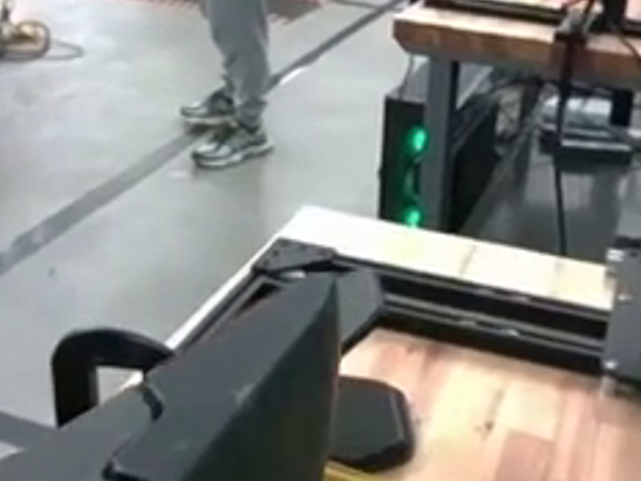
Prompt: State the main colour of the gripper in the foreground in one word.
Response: Black

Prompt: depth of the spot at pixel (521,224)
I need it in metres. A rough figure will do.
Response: 2.5 m

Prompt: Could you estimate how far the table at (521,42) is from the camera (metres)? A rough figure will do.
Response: 1.7 m

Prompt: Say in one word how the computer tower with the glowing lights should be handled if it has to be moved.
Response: Carefully

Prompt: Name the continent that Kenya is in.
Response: Africa

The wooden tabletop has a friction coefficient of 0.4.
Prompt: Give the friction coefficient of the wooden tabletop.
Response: 0.4

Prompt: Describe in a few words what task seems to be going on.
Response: No clear task; gripper near a workbench

